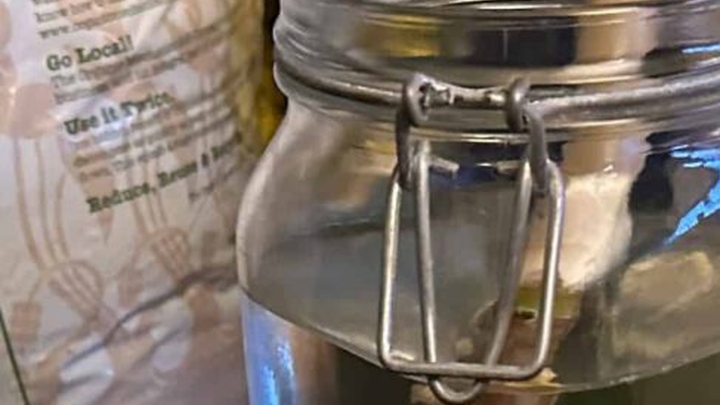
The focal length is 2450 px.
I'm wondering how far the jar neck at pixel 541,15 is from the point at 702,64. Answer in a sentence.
Taking depth into account, the point at 702,64 and the jar neck at pixel 541,15 are 1.3 inches apart.
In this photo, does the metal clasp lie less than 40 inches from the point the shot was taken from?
yes
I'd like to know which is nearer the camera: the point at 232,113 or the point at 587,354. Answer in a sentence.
Weighing the point at 232,113 against the point at 587,354 for camera distance, the nearer is the point at 587,354.
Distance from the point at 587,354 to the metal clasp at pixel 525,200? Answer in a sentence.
From the metal clasp at pixel 525,200 to the point at 587,354 it is 2.6 inches.
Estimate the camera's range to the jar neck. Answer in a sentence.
Measured from the camera, the jar neck is 17.3 inches away.
